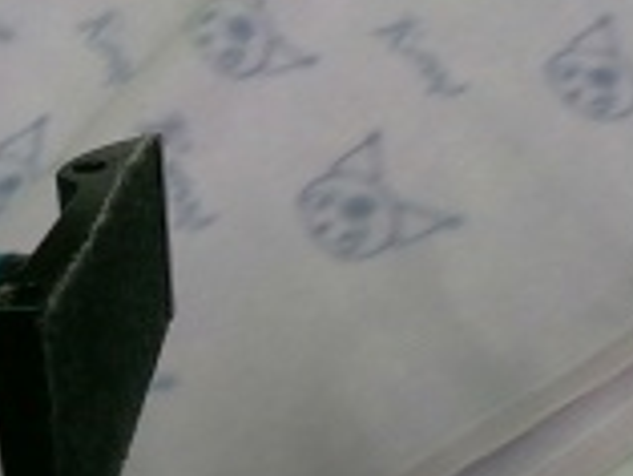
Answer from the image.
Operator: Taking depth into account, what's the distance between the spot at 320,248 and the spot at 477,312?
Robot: From the spot at 320,248 to the spot at 477,312 it is 3.3 centimeters.
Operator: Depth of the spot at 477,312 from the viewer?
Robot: Measured from the camera, the spot at 477,312 is 16.2 centimeters away.
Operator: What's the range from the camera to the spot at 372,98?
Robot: The scene depth at the spot at 372,98 is 19.1 centimeters.
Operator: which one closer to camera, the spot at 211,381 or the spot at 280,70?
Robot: From the camera's viewpoint, the closer of the spot at 211,381 and the spot at 280,70 is the spot at 211,381.
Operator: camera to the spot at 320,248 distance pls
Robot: The spot at 320,248 sits 17.2 centimeters from the camera.
